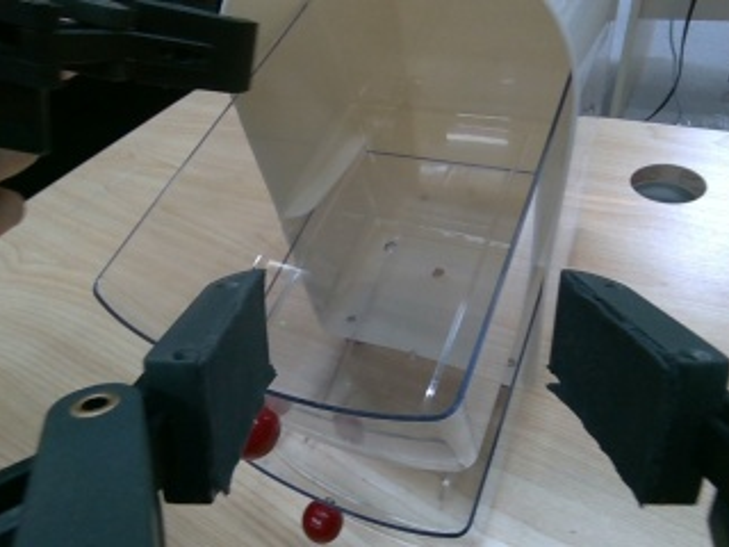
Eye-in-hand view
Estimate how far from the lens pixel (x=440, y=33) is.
Pixel (x=440, y=33) sits 25.7 cm from the camera.

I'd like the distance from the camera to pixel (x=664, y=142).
Pixel (x=664, y=142) sits 40.1 cm from the camera.

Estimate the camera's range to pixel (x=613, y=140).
Pixel (x=613, y=140) is at a depth of 41.4 cm.

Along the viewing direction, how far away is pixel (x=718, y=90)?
Measured from the camera, pixel (x=718, y=90) is 163.1 cm away.

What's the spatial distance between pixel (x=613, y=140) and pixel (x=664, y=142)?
Pixel (x=613, y=140) and pixel (x=664, y=142) are 3.8 cm apart.

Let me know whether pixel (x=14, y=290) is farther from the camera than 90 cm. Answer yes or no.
no

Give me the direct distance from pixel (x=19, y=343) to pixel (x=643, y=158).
In the real scene, pixel (x=19, y=343) and pixel (x=643, y=158) are separated by 49.6 cm, point to point.

